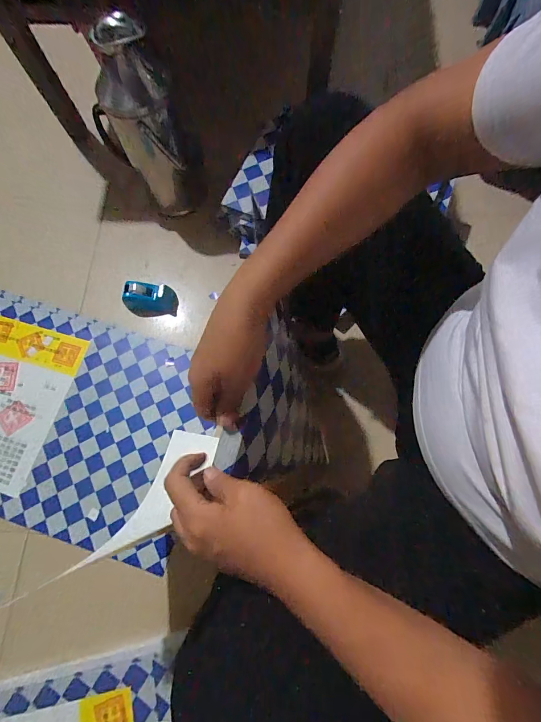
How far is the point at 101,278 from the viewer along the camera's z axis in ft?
3.11

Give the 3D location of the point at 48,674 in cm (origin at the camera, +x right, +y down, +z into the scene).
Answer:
(-40.2, 56.7, 63.0)

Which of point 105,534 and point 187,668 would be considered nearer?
point 187,668

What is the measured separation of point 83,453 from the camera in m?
0.75

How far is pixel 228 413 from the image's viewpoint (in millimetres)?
335

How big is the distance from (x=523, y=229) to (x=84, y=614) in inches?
35.43

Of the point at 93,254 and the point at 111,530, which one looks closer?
the point at 111,530

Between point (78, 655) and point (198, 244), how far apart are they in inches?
39.22

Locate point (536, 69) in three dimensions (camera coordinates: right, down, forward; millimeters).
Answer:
(154, -170, 202)

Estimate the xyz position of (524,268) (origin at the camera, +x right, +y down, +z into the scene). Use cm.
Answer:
(18.3, -6.7, 25.2)

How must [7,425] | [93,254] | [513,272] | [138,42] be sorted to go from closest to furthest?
[513,272] → [138,42] → [7,425] → [93,254]

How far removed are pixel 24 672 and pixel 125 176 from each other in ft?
3.45

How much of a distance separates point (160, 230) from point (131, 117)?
290 mm

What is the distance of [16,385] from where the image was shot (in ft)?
2.64

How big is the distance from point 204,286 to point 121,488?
0.52 meters

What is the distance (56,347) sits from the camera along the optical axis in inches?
32.81

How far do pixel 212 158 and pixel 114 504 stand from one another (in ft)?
2.62

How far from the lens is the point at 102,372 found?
809 millimetres

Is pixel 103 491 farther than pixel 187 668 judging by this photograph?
Yes

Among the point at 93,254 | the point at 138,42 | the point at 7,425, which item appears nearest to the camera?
the point at 138,42

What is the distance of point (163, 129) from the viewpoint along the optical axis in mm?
706

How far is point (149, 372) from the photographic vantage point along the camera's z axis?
0.81 m

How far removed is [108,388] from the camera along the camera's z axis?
0.80 m
